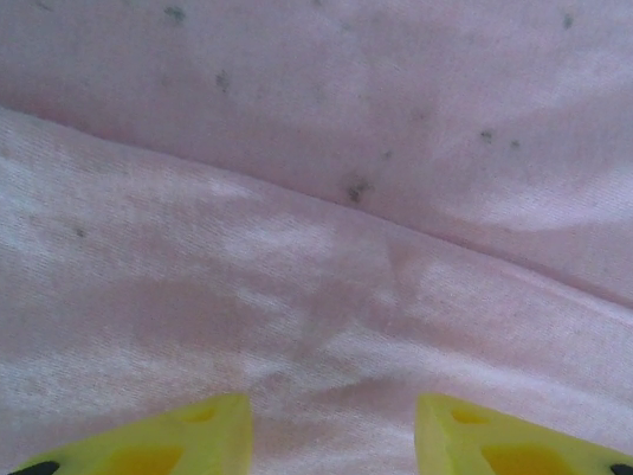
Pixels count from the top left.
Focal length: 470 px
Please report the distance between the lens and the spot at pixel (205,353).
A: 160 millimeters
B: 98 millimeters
B: 98 millimeters
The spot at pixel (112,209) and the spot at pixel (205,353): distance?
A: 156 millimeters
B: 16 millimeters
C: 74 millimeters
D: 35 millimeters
D: 35 millimeters
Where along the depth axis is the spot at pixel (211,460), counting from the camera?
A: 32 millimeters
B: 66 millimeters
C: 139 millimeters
B: 66 millimeters
